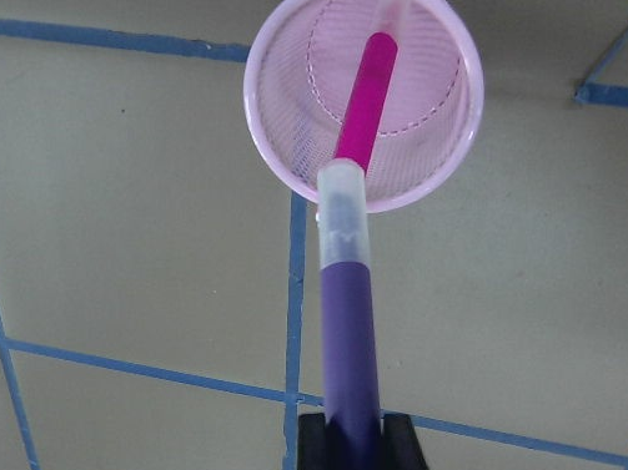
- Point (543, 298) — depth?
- That's 34.7 centimetres.
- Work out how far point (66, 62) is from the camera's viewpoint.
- 34.1 centimetres, roughly.
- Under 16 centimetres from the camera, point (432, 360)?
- No.
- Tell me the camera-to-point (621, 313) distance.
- 34.1 centimetres from the camera.
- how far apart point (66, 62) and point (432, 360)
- Somewhere around 29.4 centimetres.
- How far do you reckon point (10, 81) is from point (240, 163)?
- It's about 15.1 centimetres.
